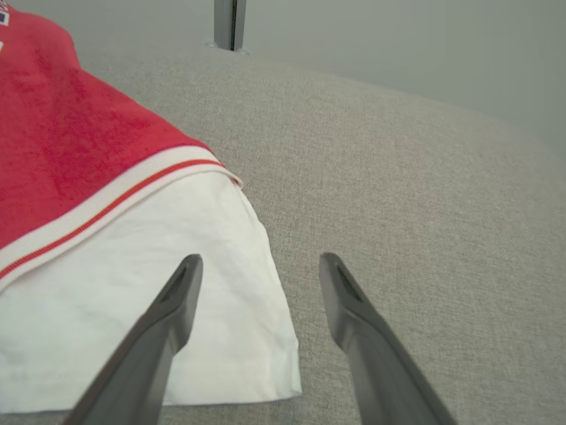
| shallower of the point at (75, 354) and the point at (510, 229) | point at (75, 354) |
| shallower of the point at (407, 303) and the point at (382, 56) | point at (407, 303) |
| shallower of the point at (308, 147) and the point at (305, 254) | point at (305, 254) |
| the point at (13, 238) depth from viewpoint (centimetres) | 12 |
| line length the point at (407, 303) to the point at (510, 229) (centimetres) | 13 |
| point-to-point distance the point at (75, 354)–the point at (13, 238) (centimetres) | 6 |
